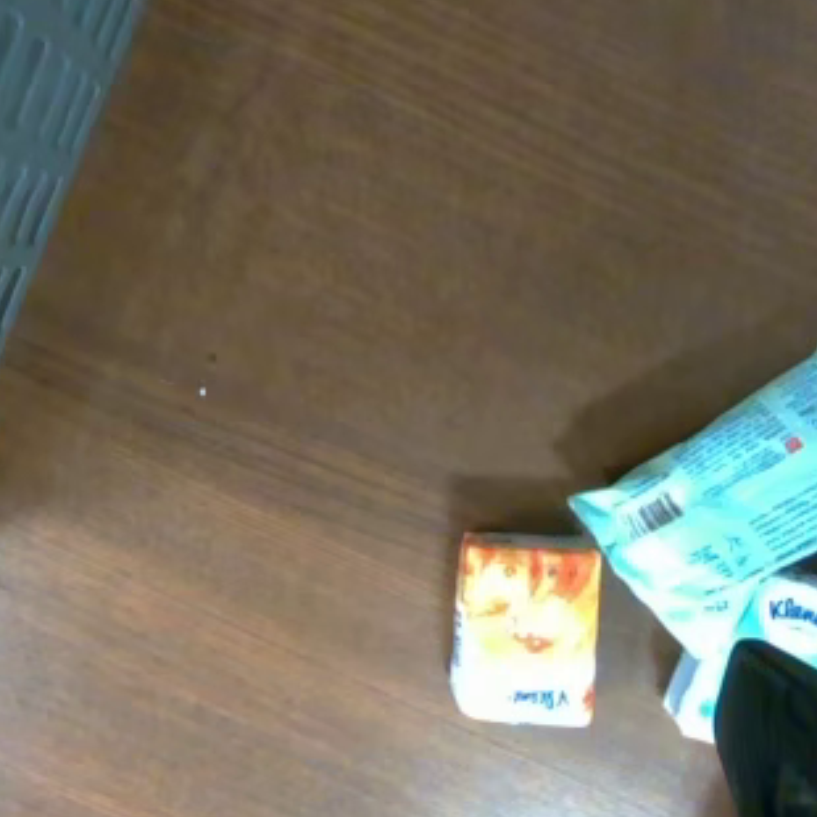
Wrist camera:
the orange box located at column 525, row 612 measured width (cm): 5.7
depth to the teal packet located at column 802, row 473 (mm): 317
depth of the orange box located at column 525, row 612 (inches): 13.6
